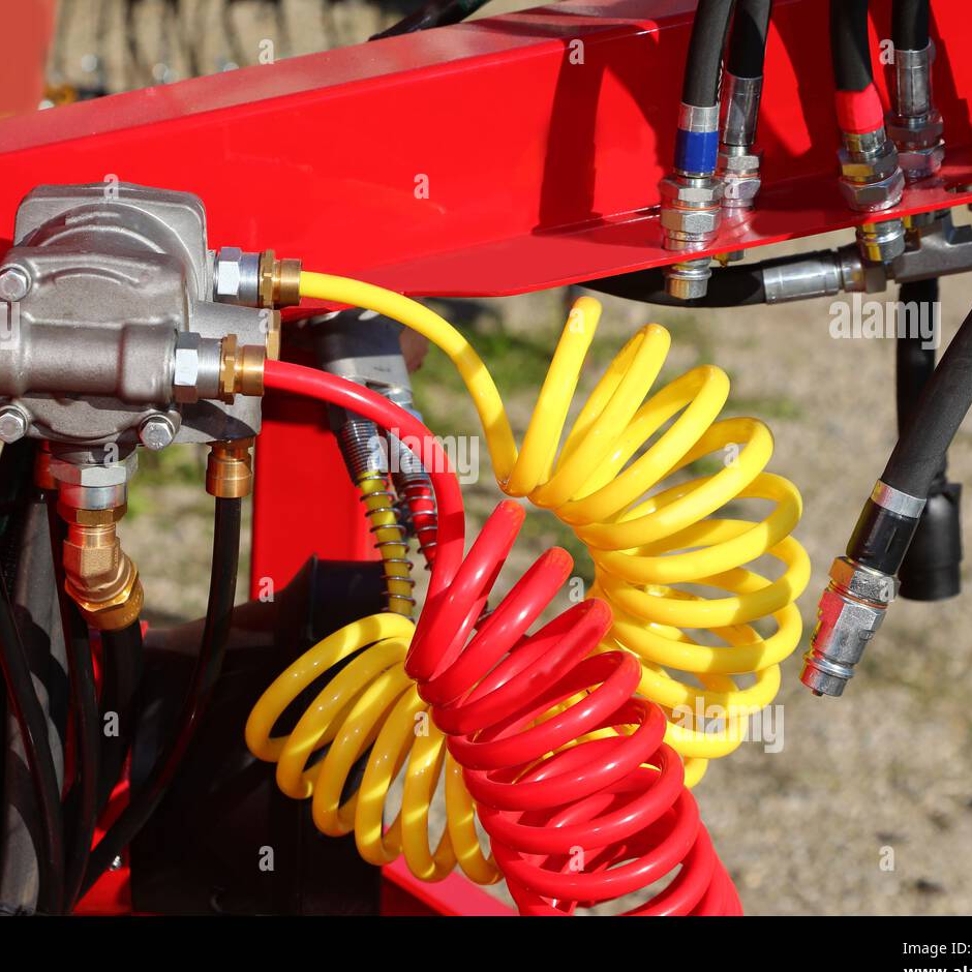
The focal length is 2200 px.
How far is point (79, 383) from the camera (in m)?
0.743
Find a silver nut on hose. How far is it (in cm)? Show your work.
Position in the image: (845, 624)
Endpoints: (817, 695), (868, 568)
Apparent size = √((868 - 817)² + (695 - 568)²) = 137 px
True size ≈ 5.2 cm
Depth = focal length · true size / apparent size = 2200 · 5.2 / 137 = 83.5 cm
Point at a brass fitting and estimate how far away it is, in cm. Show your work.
Position in the image: (99, 568)
Endpoints: (82, 509), (118, 630)
Apparent size = √((118 - 82)² + (630 - 509)²) = 126 px
True size ≈ 4.7 cm
Depth = focal length · true size / apparent size = 2200 · 4.7 / 126 = 82.1 cm
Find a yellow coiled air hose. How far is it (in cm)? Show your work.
Position in the image: (628, 556)
Endpoints: (315, 820), (757, 422)
Apparent size = √((757 - 315)² + (820 - 422)²) = 595 px
True size ≈ 23.4 cm
Depth = focal length · true size / apparent size = 2200 · 23.4 / 595 = 86.5 cm
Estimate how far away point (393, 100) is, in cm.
86.6
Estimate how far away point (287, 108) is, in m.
0.862
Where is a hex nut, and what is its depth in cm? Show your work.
Position in the image: (94, 472)
Endpoints: (50, 474), (137, 471)
Apparent size = √((137 - 50)² + (474 - 471)²) = 87 px
True size ≈ 3.1 cm
Depth = focal length · true size / apparent size = 2200 · 3.1 / 87 = 78.4 cm
